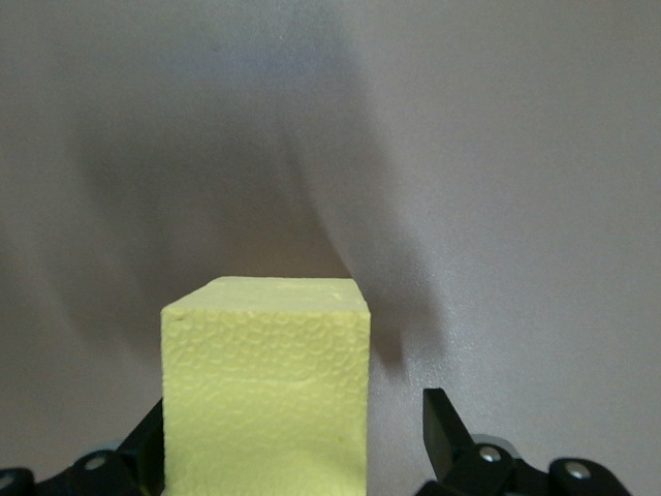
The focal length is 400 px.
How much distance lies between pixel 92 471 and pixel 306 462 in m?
0.05

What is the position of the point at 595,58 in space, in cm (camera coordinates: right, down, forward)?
(10.9, -8.0, 16.5)

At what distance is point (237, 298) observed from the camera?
0.12 metres

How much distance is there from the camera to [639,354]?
0.17 m

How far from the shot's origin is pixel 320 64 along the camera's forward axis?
16.4 cm

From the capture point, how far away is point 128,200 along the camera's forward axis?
16.8 centimetres

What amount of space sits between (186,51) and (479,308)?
16.4cm

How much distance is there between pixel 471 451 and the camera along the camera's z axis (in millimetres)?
106

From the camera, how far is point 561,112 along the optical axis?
0.17 m

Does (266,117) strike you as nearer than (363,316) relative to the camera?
No

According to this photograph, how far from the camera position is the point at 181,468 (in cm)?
10.7

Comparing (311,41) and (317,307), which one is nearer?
(317,307)

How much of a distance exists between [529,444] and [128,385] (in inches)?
7.11

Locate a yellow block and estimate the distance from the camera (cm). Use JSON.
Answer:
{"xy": [266, 388], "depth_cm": 10.6}

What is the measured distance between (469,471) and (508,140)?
0.424 ft

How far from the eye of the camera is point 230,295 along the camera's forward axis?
129mm

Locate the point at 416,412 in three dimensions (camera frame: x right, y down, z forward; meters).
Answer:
(0.037, 0.072, 0.177)
